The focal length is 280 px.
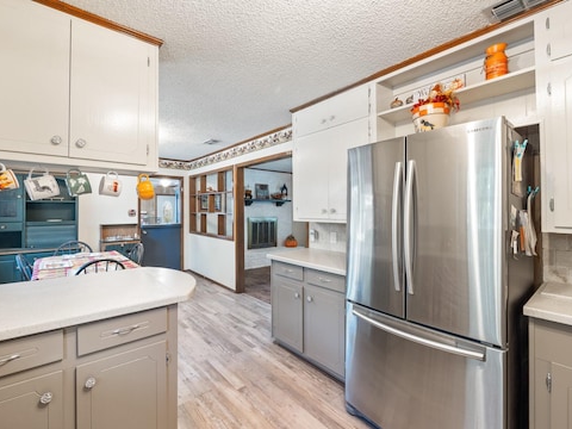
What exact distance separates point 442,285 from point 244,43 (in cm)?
183

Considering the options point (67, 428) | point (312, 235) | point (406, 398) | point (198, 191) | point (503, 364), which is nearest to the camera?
point (67, 428)

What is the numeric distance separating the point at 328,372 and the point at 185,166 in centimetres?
488

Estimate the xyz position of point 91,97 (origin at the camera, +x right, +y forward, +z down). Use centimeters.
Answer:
(-106, 144, -63)

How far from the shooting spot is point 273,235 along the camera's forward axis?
259 inches

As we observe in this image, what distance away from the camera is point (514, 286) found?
1.45 meters

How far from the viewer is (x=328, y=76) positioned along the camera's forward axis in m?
2.32

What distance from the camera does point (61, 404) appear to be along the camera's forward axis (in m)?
1.05

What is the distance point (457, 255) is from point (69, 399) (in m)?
1.83

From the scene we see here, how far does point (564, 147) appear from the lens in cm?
152

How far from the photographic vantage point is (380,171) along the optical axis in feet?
5.73

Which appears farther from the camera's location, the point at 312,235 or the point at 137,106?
the point at 312,235

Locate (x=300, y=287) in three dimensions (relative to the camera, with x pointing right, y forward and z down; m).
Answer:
(0.11, 2.49, 0.64)

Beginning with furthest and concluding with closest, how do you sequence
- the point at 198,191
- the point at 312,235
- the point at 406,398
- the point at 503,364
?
the point at 198,191 → the point at 312,235 → the point at 406,398 → the point at 503,364

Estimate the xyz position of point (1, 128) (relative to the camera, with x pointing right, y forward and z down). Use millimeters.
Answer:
(-1310, 1183, -397)

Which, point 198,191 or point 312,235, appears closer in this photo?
point 312,235

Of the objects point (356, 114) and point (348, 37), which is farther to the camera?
point (356, 114)

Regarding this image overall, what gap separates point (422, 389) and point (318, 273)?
3.25 feet

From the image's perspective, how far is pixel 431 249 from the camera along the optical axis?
1.53 meters

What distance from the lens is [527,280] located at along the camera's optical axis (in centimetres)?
165

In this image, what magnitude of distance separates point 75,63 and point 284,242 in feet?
18.9

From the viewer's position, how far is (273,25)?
1.66 m

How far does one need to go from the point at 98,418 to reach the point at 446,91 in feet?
8.43
